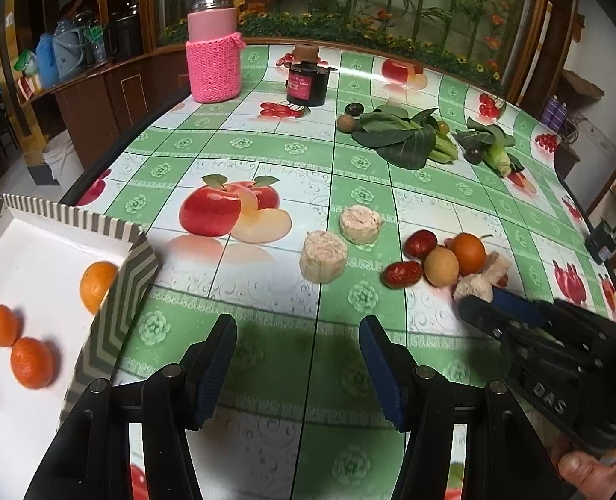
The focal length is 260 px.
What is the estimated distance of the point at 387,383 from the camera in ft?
0.254

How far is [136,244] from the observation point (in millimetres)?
120

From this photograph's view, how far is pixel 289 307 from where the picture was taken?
0.154 metres

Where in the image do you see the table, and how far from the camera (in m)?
(257, 150), 0.249 m

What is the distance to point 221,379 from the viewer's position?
0.088 m

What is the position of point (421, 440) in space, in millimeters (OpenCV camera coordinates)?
(29, 47, 48)

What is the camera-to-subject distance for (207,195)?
0.204 m

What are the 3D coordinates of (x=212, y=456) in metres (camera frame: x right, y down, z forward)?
(-0.047, 0.103, 0.095)

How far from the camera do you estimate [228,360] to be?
4.00 inches

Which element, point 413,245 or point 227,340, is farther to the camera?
point 413,245

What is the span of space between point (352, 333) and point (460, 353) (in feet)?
0.256

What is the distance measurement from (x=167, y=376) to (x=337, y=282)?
121mm

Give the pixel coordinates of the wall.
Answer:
(599,43)

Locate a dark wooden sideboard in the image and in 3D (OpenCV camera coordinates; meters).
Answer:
[99, 95], at (-0.966, -0.748, 0.784)

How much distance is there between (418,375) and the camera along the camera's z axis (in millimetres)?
73

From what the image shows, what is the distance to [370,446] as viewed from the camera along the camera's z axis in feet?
0.353

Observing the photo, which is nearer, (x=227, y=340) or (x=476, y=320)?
(x=227, y=340)

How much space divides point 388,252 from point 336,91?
0.337 metres

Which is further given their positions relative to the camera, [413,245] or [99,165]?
[99,165]

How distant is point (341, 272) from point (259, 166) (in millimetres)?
130
